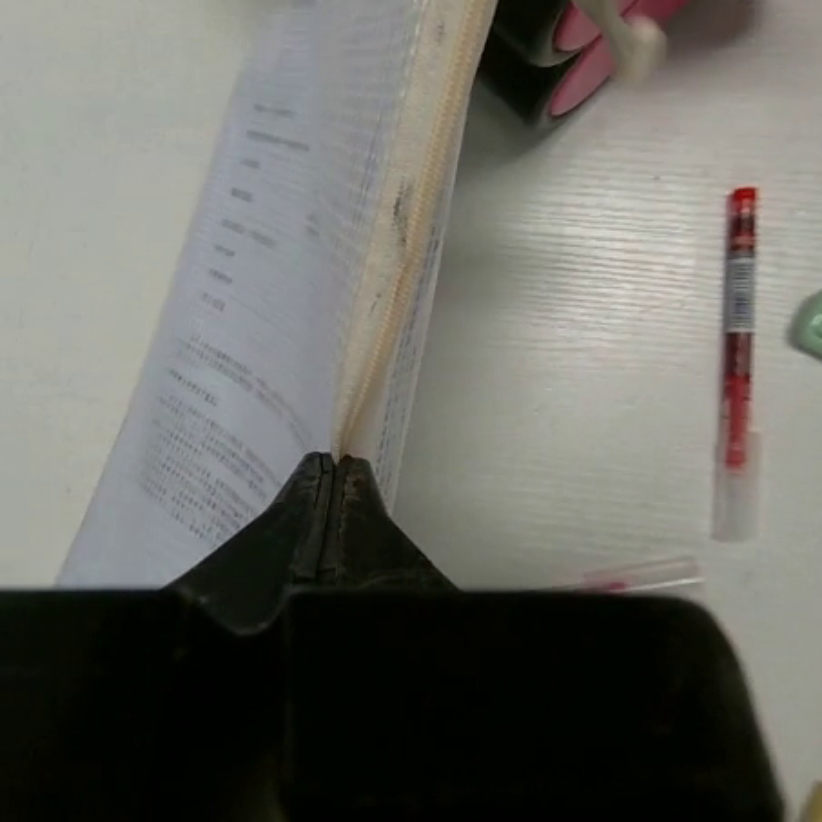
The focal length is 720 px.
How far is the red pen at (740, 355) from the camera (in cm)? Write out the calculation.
Physical size: about 14.2 cm
Endpoints: (734, 540), (747, 188)
Size in pixels = sqrt((747 - 734)^2 + (540 - 188)^2) = 352 px
Distance from the camera = focal length * physical size / size in pixels = 720 * 14.2 / 352 = 29.0 cm
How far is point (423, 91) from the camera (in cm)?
13.2
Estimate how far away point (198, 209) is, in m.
0.34
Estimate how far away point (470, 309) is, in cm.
31.4
